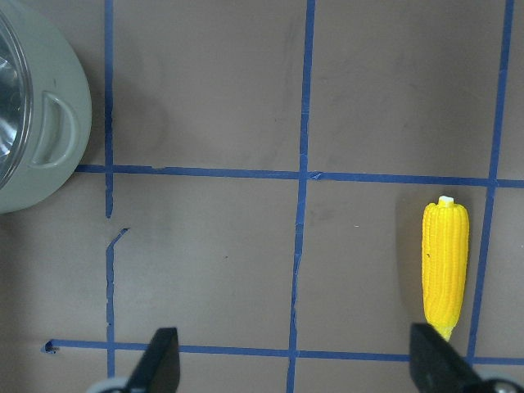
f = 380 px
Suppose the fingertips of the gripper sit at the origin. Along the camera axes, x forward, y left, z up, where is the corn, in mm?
(274, -196, 31)

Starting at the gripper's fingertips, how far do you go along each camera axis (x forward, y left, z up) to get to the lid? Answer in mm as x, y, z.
(262, 294, 144)

